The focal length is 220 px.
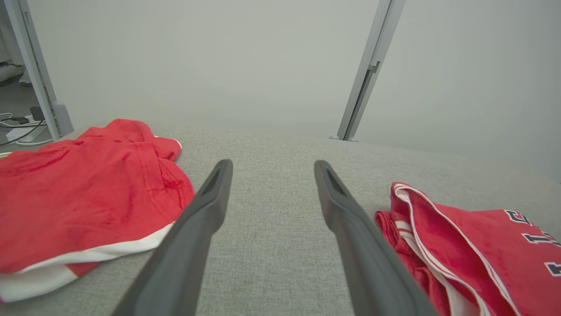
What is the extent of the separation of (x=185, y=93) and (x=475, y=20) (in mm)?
885

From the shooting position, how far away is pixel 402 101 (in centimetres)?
71.1

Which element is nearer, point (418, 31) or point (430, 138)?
point (418, 31)

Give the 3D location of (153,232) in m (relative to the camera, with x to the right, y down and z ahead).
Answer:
(-0.119, 0.076, 0.200)

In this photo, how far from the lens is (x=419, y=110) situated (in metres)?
0.725

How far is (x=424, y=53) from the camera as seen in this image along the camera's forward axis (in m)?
0.632

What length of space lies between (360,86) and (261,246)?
0.630 m

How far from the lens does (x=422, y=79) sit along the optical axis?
26.43 inches

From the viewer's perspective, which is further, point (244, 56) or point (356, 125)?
point (356, 125)

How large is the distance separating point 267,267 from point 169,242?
0.155 meters

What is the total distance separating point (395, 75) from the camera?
667mm

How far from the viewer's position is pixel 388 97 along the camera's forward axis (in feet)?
2.307

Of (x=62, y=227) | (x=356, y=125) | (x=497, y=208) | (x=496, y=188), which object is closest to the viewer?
(x=62, y=227)

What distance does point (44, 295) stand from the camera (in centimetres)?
15.1

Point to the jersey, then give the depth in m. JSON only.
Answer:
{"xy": [473, 245], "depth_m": 0.208}

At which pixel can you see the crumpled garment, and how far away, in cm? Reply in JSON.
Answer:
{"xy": [88, 193], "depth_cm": 20.2}

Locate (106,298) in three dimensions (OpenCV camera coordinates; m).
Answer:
(-0.133, 0.113, 0.157)

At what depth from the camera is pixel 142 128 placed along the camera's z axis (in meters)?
0.342

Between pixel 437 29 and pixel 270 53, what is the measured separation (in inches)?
18.97
